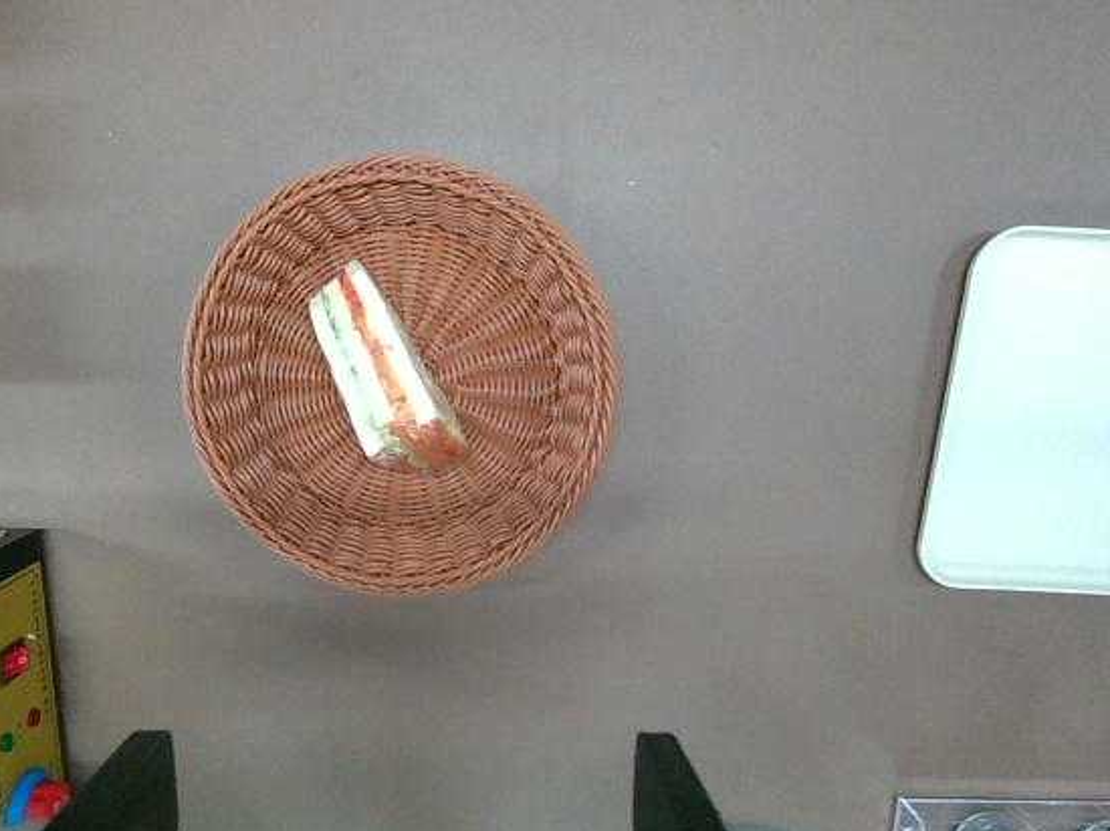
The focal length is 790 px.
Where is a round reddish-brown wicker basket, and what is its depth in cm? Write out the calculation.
Pixel: (253, 434)
Endpoints: (401, 156), (401, 594)
Apparent size = 594 - 156 = 438 px
Actual size: about 29.5 cm
Distance from the camera = focal length * actual size / apparent size = 790 * 29.5 / 438 = 53.2 cm
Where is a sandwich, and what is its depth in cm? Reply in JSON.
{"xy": [386, 374], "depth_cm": 47.9}
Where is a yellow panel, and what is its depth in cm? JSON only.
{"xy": [1, 688], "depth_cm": 55.9}
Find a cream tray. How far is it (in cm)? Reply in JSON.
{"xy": [1030, 416], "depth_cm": 57.3}
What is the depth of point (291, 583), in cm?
61.6
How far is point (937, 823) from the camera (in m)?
0.648
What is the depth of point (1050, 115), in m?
0.530
